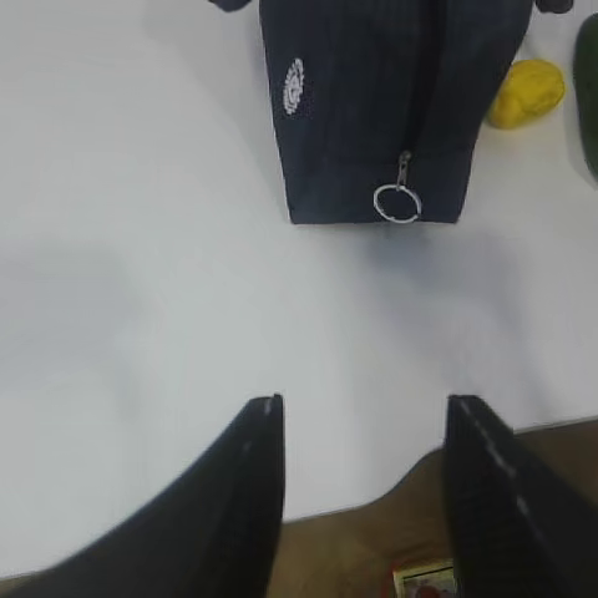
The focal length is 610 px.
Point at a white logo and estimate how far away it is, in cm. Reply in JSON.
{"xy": [294, 84], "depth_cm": 32.4}
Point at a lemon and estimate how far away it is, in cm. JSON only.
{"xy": [532, 90], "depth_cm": 37.7}
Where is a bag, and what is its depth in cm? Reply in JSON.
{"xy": [385, 86], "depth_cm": 26.8}
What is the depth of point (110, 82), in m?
0.414
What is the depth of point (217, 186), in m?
0.396
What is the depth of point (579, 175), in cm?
44.7
